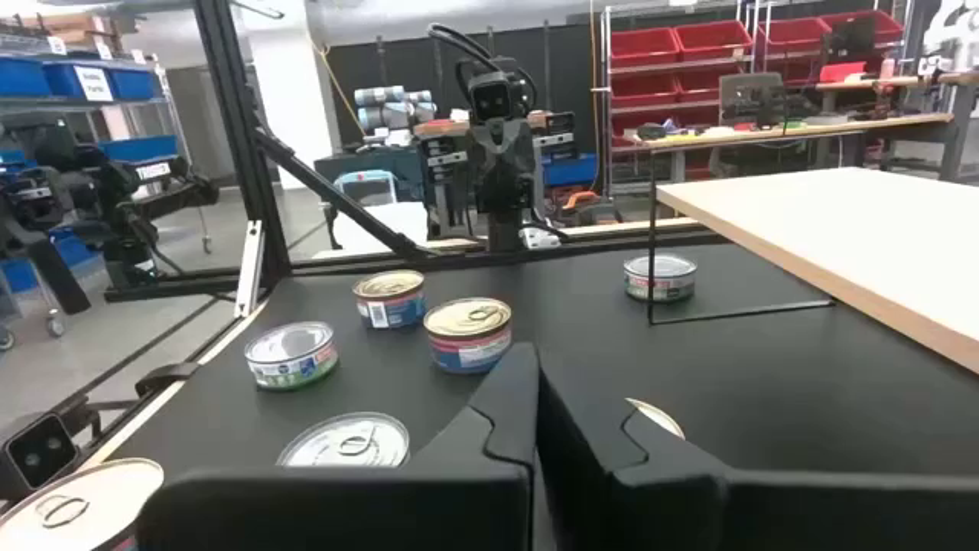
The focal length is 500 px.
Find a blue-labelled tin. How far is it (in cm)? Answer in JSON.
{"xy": [389, 296], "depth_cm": 56.4}
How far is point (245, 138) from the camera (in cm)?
69.4
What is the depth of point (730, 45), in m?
3.934
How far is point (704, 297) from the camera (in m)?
0.569
